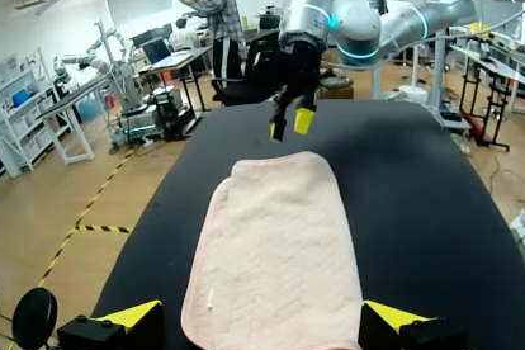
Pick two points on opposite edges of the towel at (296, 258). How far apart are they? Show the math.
Physical size: about 22.2 cm
Edge pixels: (193, 260), (356, 258)
Size in the image = sqrt((356 - 193)^2 + (260 - 258)^2) = 163 px
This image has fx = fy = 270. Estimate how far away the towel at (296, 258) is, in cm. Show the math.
Depth = focal length * physical size / size in the image = 270 * 22.2 / 163 = 36.8 cm
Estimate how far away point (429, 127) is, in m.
0.573
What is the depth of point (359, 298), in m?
0.279
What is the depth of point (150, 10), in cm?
362.8
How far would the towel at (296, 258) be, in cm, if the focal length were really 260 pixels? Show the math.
Depth = focal length * physical size / size in the image = 260 * 22.2 / 163 = 35.4 cm
